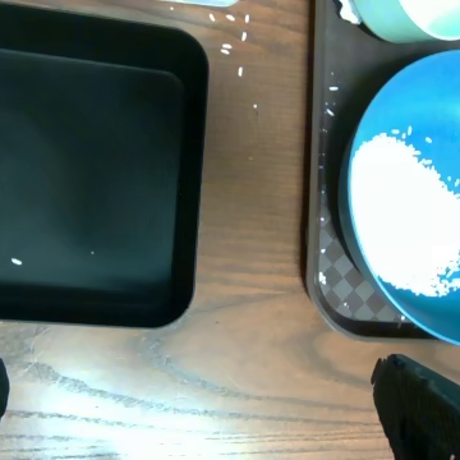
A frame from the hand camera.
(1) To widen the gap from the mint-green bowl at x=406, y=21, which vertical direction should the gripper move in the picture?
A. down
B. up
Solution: A
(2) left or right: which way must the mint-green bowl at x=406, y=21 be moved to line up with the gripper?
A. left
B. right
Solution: A
